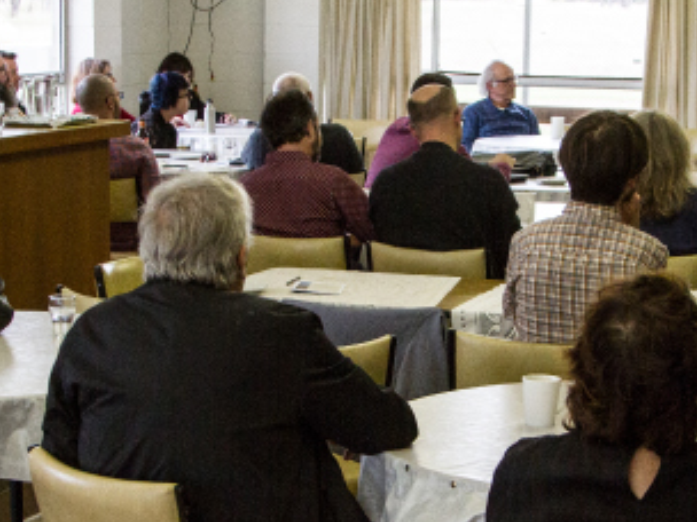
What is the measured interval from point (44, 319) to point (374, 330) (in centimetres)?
93

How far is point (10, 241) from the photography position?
6308mm

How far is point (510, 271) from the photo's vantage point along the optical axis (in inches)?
164

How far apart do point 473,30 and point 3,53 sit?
11.4ft

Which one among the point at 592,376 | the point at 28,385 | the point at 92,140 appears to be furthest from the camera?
the point at 92,140

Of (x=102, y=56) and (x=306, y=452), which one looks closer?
(x=306, y=452)

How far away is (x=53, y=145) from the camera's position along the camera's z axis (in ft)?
21.6

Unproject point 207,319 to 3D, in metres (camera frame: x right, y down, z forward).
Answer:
(-0.24, 0.10, 2.82)

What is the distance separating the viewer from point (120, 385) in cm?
284

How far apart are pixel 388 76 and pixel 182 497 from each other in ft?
29.2

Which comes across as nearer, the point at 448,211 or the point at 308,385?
the point at 308,385

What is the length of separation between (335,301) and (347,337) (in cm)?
13

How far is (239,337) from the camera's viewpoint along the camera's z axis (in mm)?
2801

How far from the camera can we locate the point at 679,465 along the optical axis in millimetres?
2400

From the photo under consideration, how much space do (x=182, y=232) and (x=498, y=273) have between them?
2796 mm

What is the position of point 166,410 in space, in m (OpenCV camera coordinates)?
(-0.31, 0.26, 2.80)

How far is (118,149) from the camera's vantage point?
7.35m

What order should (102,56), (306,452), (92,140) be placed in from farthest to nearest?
(102,56) → (92,140) → (306,452)

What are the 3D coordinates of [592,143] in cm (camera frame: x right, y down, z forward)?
(60, -29, 397)

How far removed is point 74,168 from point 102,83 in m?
0.76

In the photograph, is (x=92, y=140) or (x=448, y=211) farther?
(x=92, y=140)

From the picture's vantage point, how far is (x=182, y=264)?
115 inches

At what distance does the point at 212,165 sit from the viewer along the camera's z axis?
7859mm
